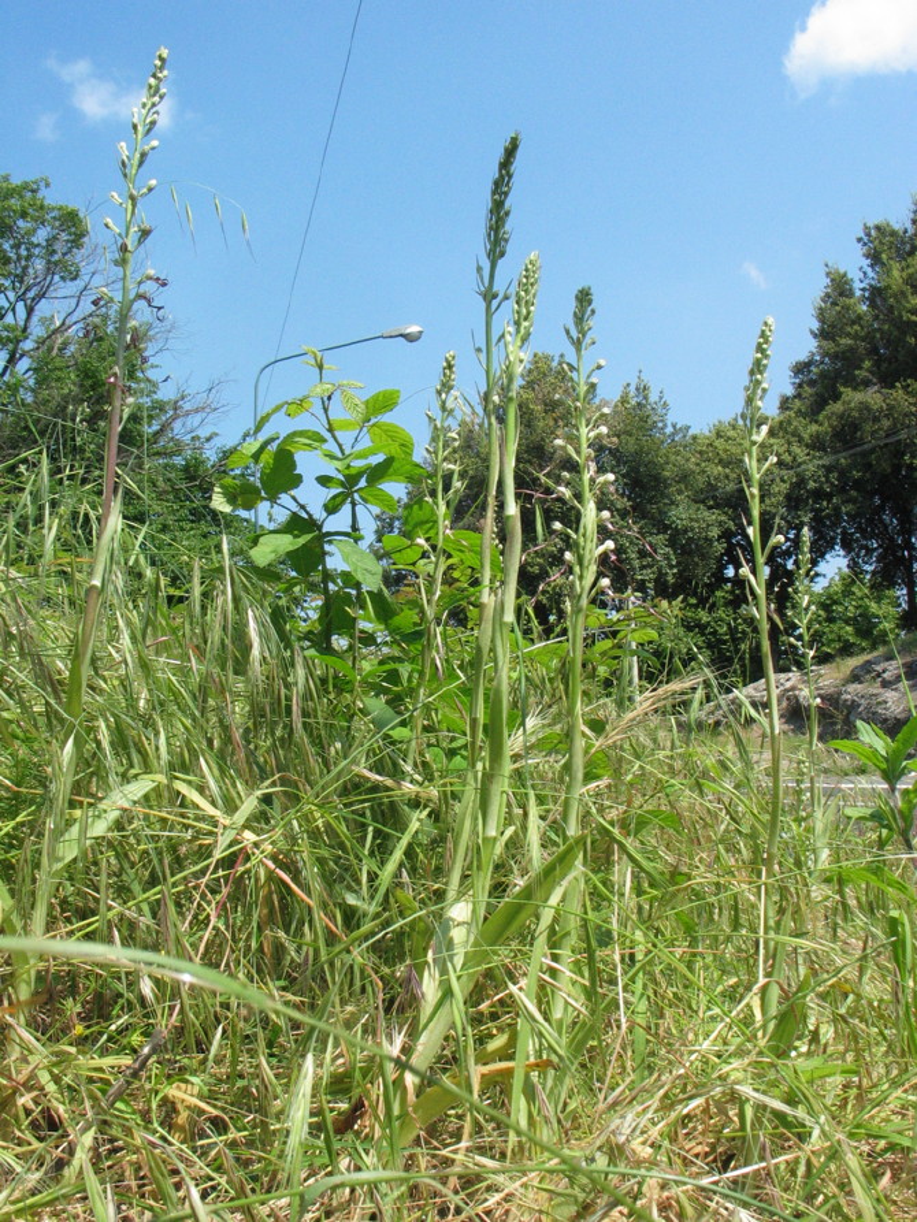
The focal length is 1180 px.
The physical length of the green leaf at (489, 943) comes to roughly eighteen centimetres.
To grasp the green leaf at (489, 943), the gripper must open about three centimetres.
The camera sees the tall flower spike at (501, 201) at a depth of seventy-four centimetres.
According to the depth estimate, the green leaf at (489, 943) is sixty-three centimetres from the camera.
